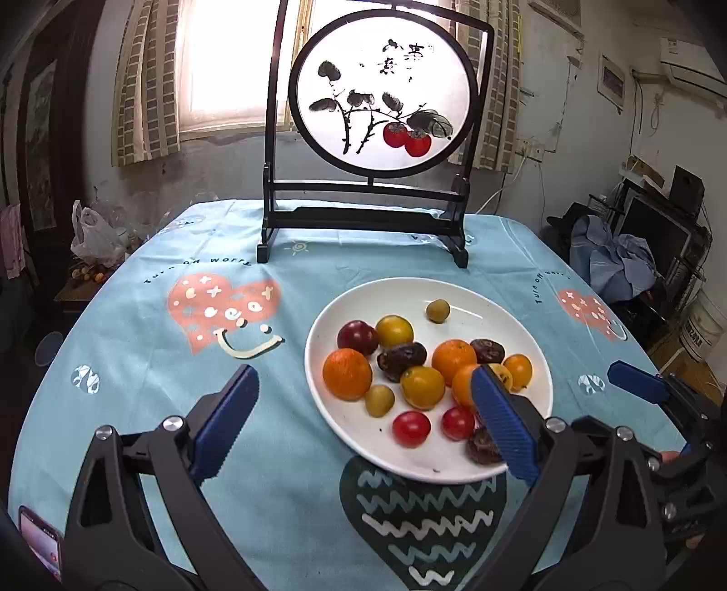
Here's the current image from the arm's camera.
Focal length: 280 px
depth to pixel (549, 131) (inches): 36.6
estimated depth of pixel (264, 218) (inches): 16.7
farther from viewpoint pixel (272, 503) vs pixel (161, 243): pixel (161, 243)
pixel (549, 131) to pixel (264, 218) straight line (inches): 51.0
